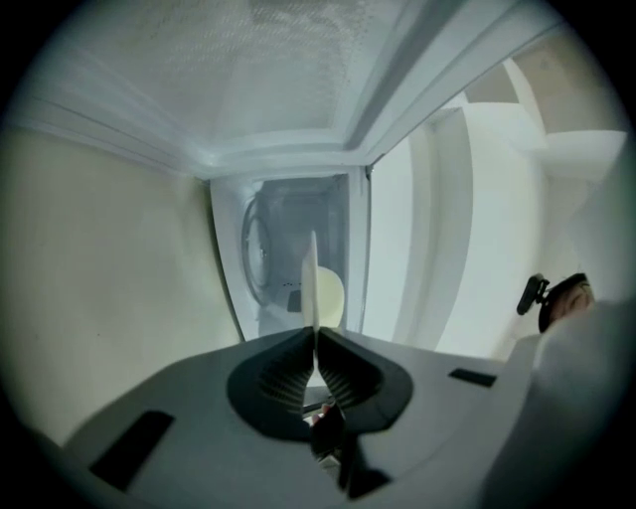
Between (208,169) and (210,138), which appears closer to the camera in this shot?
(210,138)

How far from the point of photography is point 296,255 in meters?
0.47

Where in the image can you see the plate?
(311, 283)

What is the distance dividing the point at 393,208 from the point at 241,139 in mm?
524

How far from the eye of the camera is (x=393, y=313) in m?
0.65

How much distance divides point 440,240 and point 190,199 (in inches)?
31.17

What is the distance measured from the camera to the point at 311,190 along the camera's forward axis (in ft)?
1.32

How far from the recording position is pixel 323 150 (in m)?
0.16

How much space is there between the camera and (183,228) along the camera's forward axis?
148 mm

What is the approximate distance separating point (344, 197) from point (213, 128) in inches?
7.26

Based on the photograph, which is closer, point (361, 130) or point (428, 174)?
point (361, 130)

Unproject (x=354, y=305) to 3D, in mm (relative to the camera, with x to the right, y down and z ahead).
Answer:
(65, 94, 255)

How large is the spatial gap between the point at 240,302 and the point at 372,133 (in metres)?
0.30

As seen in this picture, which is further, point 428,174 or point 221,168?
point 428,174

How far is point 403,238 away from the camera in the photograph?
544 millimetres

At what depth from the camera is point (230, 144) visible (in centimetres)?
13.0

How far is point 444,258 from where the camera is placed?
517 millimetres

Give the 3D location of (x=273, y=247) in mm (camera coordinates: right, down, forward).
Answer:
(-136, -19, 448)
